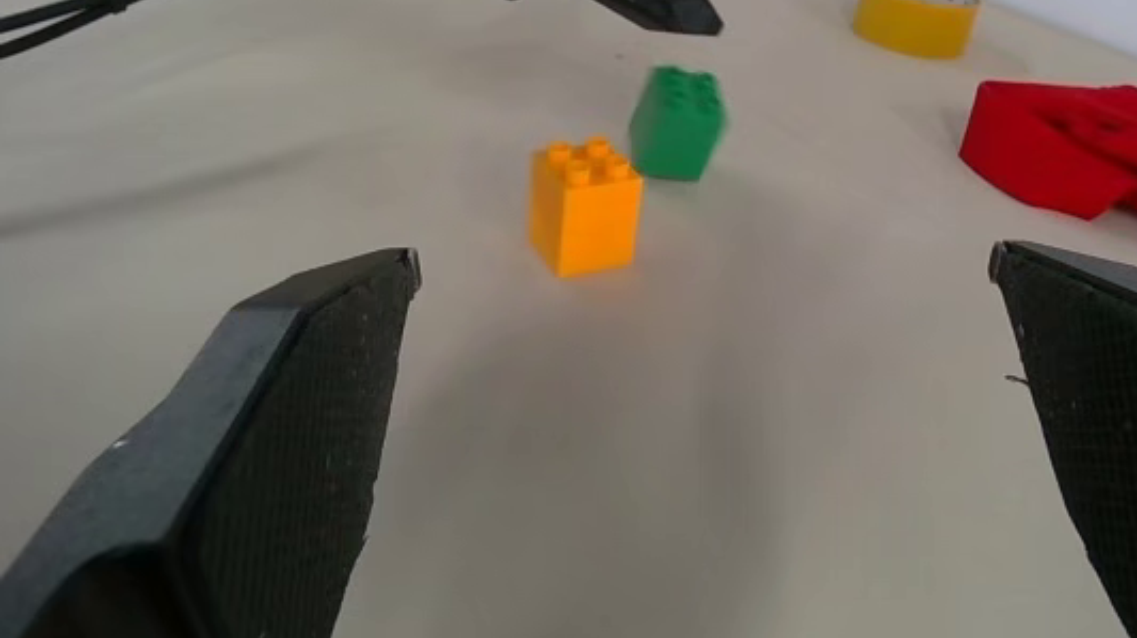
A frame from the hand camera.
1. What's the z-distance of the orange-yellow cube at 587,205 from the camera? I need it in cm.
Somewhere near 30.0 cm.
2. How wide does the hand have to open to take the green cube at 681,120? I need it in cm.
Looks like 3.9 cm.
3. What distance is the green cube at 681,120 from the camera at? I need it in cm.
33.6 cm or so.
